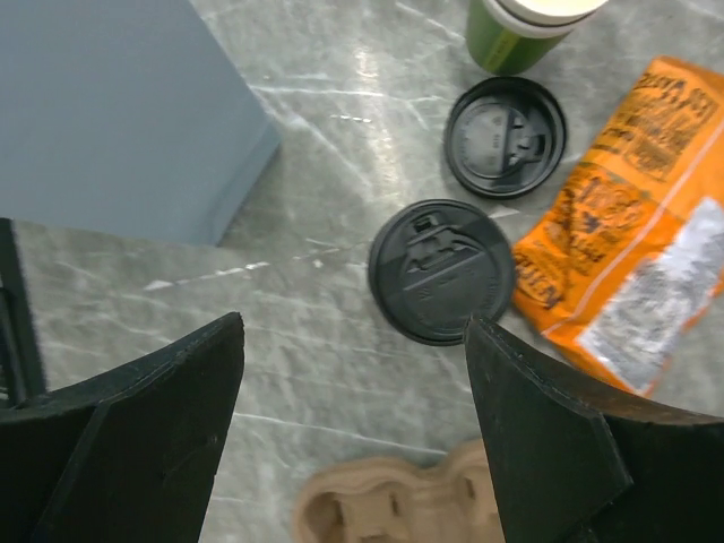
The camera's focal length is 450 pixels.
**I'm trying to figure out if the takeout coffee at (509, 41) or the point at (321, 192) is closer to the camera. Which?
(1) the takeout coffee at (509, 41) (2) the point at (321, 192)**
(1) the takeout coffee at (509, 41)

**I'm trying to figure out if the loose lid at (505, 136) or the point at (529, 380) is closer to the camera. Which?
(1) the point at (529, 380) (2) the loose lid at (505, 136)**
(1) the point at (529, 380)

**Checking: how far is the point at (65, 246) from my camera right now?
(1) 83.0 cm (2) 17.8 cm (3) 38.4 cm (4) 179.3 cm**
(3) 38.4 cm

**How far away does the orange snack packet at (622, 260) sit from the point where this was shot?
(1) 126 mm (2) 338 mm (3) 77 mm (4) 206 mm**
(2) 338 mm

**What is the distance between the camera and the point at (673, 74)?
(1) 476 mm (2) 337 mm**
(2) 337 mm

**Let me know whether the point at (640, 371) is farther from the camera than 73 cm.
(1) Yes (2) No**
(2) No

